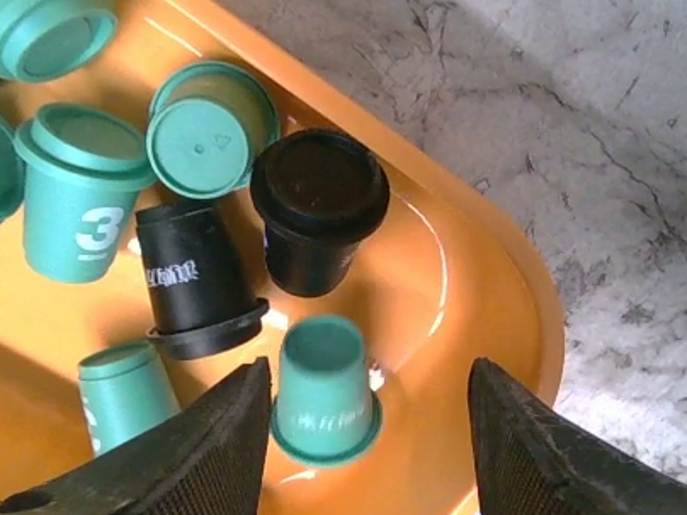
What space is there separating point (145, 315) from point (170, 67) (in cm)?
8.0

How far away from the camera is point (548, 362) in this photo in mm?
159

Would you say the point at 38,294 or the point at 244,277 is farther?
the point at 38,294

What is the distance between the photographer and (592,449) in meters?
0.090

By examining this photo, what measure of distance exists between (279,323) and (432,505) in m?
0.078

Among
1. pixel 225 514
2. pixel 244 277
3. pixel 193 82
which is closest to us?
pixel 225 514

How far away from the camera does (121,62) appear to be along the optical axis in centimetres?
20.0

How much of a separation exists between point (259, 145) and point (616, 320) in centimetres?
13.8

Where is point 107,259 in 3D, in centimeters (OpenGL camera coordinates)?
(-6.9, -0.1, -20.0)

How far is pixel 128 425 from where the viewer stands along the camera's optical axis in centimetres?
20.6

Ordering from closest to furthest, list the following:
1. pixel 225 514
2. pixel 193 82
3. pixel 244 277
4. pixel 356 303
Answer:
1. pixel 225 514
2. pixel 193 82
3. pixel 244 277
4. pixel 356 303

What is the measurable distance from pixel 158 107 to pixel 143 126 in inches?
1.06

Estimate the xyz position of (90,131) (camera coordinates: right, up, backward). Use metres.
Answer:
(-0.069, 0.034, -0.188)

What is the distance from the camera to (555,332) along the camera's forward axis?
0.156m

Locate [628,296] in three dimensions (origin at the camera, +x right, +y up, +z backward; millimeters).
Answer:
(99, -14, -225)

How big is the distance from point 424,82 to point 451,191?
0.071 m

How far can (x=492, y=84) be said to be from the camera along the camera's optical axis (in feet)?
0.666

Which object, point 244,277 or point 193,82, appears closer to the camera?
point 193,82

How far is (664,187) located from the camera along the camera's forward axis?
21.3 cm

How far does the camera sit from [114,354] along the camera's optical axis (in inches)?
8.51

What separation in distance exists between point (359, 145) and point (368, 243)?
45 millimetres

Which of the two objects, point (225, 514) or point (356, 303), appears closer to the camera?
point (225, 514)

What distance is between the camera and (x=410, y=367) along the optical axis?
0.227m
